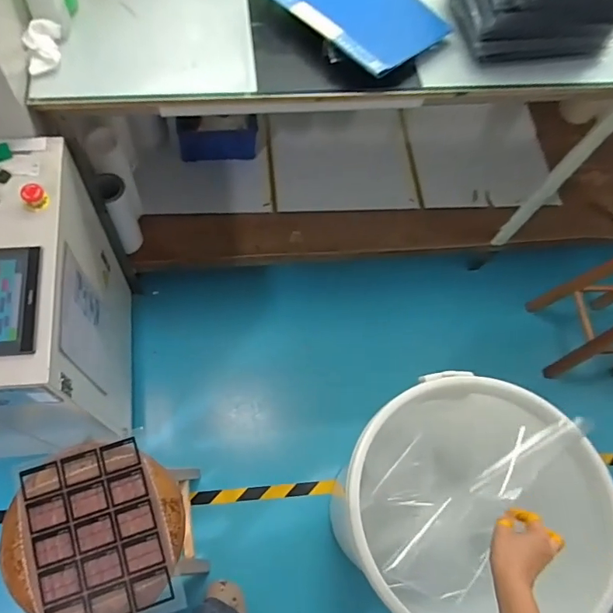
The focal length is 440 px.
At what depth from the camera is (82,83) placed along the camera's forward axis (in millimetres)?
896

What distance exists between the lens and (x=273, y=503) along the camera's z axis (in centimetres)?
132.3

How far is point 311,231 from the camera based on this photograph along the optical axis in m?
1.621

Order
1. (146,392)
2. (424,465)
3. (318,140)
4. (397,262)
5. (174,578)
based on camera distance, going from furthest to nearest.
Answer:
(318,140) → (397,262) → (146,392) → (424,465) → (174,578)

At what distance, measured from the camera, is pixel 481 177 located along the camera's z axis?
1.678 m

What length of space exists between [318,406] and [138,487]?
3.172 feet

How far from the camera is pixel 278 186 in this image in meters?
2.606

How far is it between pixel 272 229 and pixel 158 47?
65.9cm

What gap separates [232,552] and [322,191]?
2.034 meters

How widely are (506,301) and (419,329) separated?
31.4 cm

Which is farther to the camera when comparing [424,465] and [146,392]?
[146,392]

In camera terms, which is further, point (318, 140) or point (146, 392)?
point (318, 140)

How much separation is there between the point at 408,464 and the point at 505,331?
70.6cm

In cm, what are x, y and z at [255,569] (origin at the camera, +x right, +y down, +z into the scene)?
(-15.6, 81.0, 125.7)

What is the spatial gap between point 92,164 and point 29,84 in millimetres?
408

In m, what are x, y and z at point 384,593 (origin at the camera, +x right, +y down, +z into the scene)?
(0.135, 0.501, 0.730)

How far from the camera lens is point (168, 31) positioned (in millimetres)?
997

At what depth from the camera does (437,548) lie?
0.939 meters

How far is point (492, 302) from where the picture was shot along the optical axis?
5.464 ft

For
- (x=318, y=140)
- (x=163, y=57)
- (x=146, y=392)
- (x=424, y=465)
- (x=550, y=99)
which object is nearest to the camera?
(x=163, y=57)

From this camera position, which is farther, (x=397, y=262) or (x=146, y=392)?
(x=397, y=262)

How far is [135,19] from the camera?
0.992 m

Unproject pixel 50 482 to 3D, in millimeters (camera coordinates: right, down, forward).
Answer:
(-431, 298, 674)
